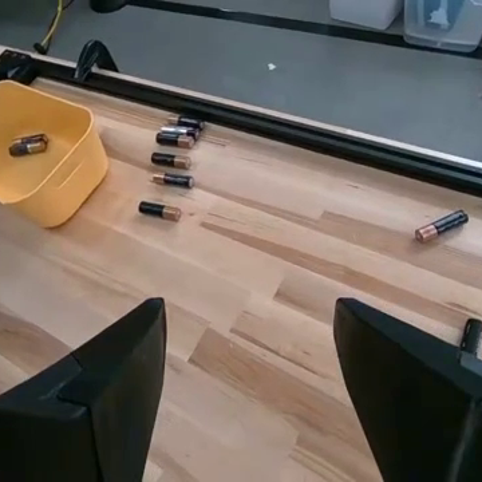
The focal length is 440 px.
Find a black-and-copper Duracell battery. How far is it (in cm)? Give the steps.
Pixel: (455, 220)
Edge pixels: (417, 237), (467, 214)
Size in pixels = √((467 − 417)² + (237 − 214)²) = 55 px
Real size ≈ 5.4 cm
Distance from the camera = focal length × real size / size in pixels = 440 × 5.4 / 55 = 43.2 cm
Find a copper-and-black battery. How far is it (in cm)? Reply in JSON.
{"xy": [155, 209], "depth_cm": 50.0}
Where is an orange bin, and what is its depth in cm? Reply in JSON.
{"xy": [56, 176], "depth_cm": 47.2}
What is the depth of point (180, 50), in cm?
208.5
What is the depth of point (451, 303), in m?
0.39
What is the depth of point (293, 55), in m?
1.90
